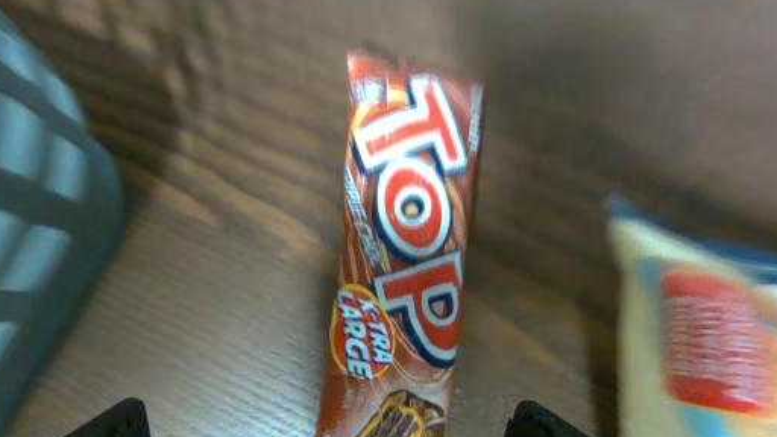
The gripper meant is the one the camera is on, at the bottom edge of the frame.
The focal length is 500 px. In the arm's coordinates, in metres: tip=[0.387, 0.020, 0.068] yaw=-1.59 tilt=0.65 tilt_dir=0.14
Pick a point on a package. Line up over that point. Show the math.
Package: at (419, 263)
Spot straight below the gripper: (345, 395)
Error right in the image ≈ 0.024 m
Error up in the image ≈ 0.042 m
Image right, in the arm's axes = (cos(yaw), sin(yaw)) = (cos(-1.59), sin(-1.59)) = (-0.019, -1.000)
Image up, in the arm's axes = (-sin(yaw), cos(yaw)) = (1.000, -0.019)
Move = error right · image right + error up · image up = 0.024 · (-0.019, -1.000) + 0.042 · (1.000, -0.019) = (0.042, -0.025) m
New position = tip + move = (0.387, 0.020) + (0.042, -0.025) = (0.429, -0.005) m
Length of the move = √(0.042² + (-0.025)²) = 0.049 m
Lined up before moving (within 0.02 m)? 0.049 ≥ 0.02, so no
